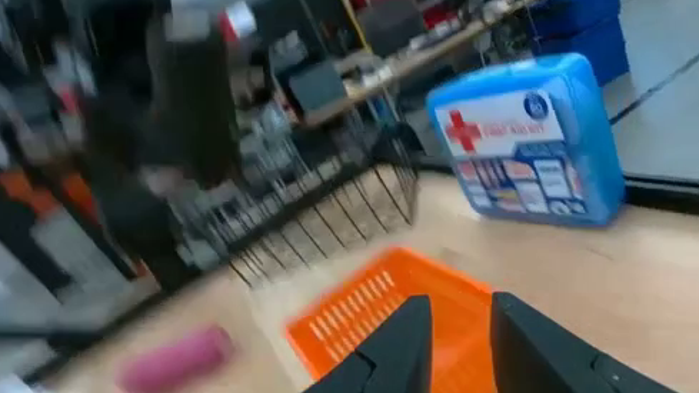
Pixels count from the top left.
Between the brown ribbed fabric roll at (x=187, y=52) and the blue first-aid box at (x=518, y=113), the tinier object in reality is the brown ribbed fabric roll.
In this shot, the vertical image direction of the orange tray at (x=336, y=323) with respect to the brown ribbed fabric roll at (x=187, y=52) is down.
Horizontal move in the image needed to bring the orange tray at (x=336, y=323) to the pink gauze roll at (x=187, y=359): left.
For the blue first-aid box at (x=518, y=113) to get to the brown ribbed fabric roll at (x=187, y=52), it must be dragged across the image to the left.
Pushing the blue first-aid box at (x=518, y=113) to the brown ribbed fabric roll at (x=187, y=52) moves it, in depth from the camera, closer
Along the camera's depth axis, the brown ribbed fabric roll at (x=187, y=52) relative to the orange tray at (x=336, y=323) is closer.
